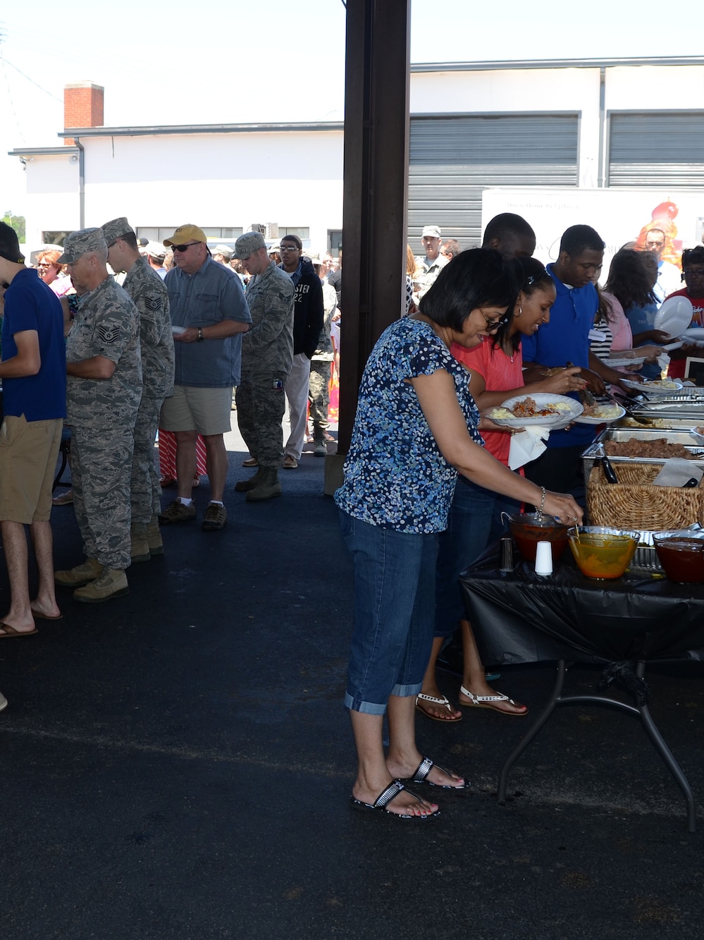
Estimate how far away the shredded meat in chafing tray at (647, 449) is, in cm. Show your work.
Opposite edges: (604, 447), (687, 448)
Actual size ≈ 31.7 cm
Size in the image = √((687 - 604)² + (448 - 447)²) = 83 px
Focal length ≈ 1120 px
Distance = focal length × actual size / size in the image = 1120 × 31.7 / 83 = 427.8 cm
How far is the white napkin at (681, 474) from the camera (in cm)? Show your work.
Opposite edges: (655, 477), (701, 479)
Actual size ≈ 16.1 cm
Size in the image = √((701 - 655)² + (479 - 477)²) = 46 px
Distance = focal length × actual size / size in the image = 1120 × 16.1 / 46 = 392.0 cm
